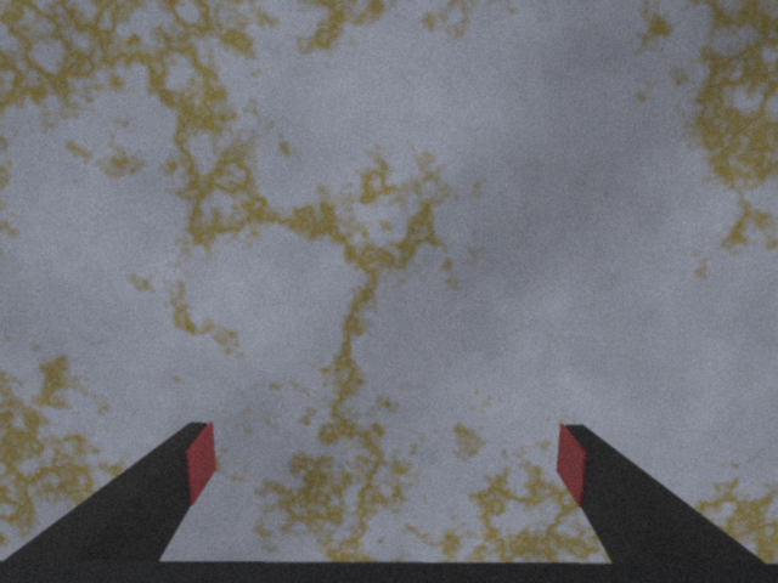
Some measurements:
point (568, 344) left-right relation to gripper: right
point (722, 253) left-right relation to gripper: right
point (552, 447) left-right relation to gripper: right
